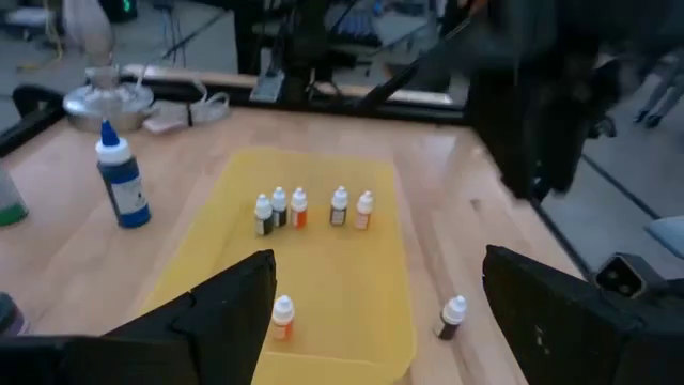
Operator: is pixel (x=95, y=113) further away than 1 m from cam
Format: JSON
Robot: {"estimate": false}
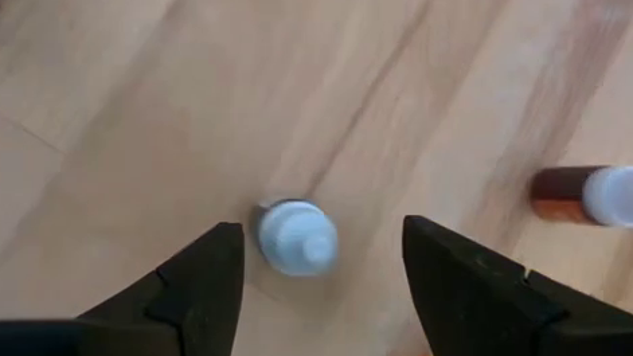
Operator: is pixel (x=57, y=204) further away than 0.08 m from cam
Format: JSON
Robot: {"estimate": true}
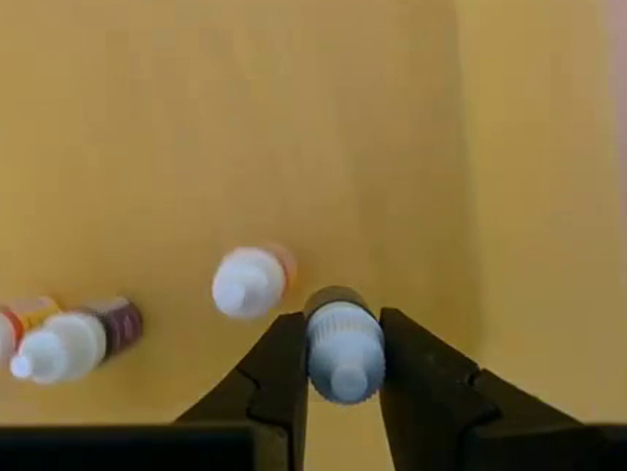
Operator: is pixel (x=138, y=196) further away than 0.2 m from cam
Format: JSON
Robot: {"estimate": false}
